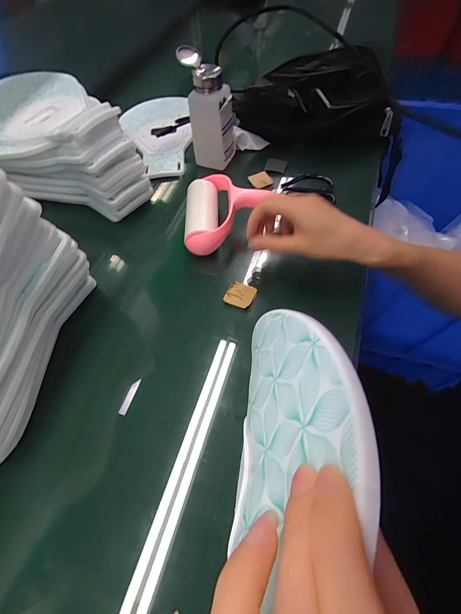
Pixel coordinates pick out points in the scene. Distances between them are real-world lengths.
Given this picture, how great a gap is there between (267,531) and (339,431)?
0.134ft

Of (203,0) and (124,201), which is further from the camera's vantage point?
(203,0)

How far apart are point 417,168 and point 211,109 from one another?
2.129 ft

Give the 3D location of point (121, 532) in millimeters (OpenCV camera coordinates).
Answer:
(-345, 711, 901)

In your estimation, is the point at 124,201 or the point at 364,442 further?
the point at 124,201

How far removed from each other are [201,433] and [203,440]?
0.025 metres

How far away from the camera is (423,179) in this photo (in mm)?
787

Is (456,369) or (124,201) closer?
(124,201)

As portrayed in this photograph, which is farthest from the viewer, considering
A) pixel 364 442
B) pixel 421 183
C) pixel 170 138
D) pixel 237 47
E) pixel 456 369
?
pixel 237 47

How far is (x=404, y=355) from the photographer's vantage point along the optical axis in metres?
0.708

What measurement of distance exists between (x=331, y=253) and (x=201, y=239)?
15.7 centimetres

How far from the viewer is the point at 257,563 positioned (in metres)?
0.085

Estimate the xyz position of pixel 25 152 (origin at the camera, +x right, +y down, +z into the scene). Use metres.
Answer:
(-0.259, -0.197, 0.362)

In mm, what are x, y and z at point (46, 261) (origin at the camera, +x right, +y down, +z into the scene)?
(-166, -41, 259)

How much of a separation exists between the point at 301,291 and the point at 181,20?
1334 mm

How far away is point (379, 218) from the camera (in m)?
0.748

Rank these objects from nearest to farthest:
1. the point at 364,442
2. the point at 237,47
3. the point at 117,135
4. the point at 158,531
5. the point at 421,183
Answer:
the point at 364,442, the point at 117,135, the point at 421,183, the point at 158,531, the point at 237,47

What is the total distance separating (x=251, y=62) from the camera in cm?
119.6

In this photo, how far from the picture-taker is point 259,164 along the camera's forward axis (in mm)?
517

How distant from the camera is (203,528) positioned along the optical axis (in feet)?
2.955

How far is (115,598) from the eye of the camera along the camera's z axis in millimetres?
829

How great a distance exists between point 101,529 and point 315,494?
1094mm

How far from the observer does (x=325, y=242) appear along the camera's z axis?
0.288 meters
